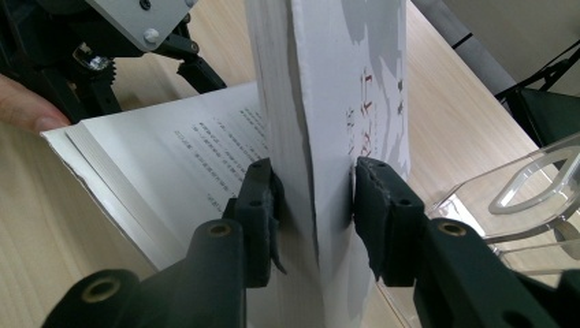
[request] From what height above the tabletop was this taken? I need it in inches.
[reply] 9 inches.
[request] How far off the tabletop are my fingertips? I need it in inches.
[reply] 5 inches.
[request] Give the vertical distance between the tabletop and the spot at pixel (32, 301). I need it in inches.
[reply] 0 inches.
